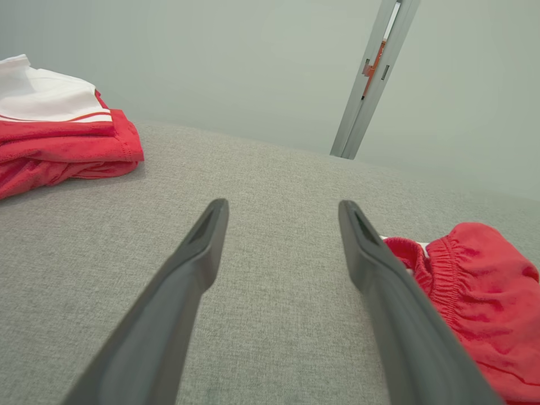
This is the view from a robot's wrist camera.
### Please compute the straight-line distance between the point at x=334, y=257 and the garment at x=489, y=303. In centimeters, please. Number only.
11.9

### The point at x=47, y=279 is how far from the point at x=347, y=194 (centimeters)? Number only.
30.6

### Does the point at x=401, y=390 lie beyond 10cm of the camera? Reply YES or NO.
NO

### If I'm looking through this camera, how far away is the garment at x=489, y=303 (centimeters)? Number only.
19.0

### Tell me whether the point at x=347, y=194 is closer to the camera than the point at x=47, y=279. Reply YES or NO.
NO

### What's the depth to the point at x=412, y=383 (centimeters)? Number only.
5.3

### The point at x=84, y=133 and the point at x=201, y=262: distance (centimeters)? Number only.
26.6

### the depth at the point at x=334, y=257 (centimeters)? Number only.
25.6

